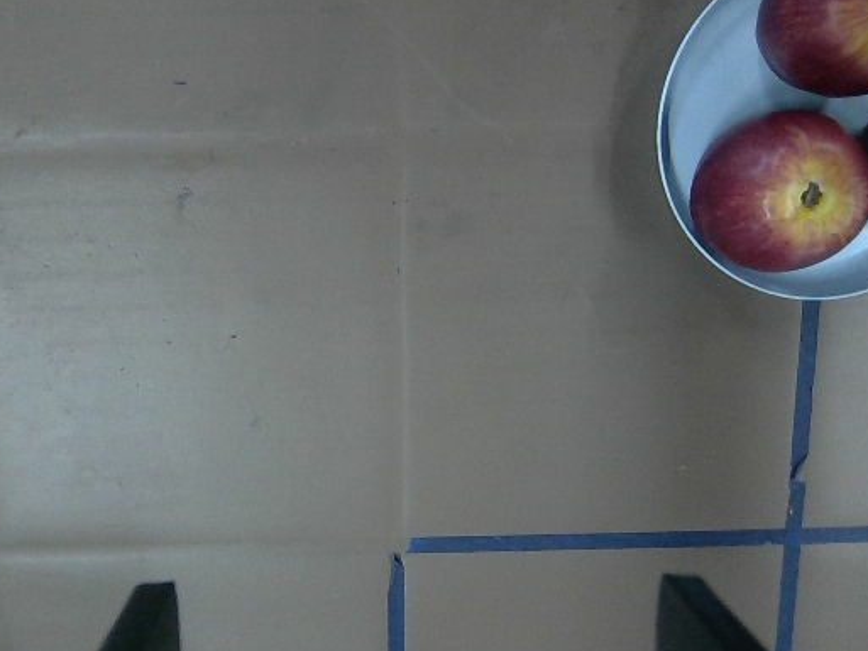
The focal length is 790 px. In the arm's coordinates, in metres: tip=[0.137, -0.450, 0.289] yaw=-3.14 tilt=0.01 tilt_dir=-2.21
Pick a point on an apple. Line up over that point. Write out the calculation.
Apple: pixel (782, 191)
Where the gripper would land: (376, 371)
Offset right in the image ~ 0.189 m
Offset up in the image ~ 0.092 m
Image right, in the arm's axes = (cos(yaw), sin(yaw)) = (cos(-3.14), sin(-3.14)) = (-1.000, -0.002)
Image up, in the arm's axes = (-sin(yaw), cos(yaw)) = (0.002, -1.000)
Move = offset right * image right + offset up * image up = 0.189 * (-1.000, -0.002) + 0.092 * (0.002, -1.000) = (-0.189, -0.092) m
Goal = tip + move = (0.137, -0.450) + (-0.189, -0.092) = (-0.052, -0.542) m
Distance to move = sqrt((-0.189)**2 + (-0.092)**2) = 0.210 m
Already lined up (within 0.02 m)? 0.210 >= 0.02, so no
